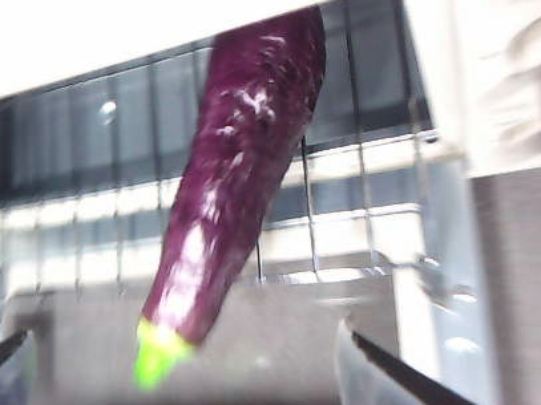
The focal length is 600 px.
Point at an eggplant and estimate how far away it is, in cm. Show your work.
Location: (230, 183)
Opposite edges: (179, 183), (268, 207)
Apparent size = sqrt((268 - 179)^2 + (207 - 183)^2) = 92 px
Real size: about 3.6 cm
Distance from the camera = focal length * real size / apparent size = 600 * 3.6 / 92 = 23.5 cm
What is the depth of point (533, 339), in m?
0.271
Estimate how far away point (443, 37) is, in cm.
14.8
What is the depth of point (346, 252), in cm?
29.9
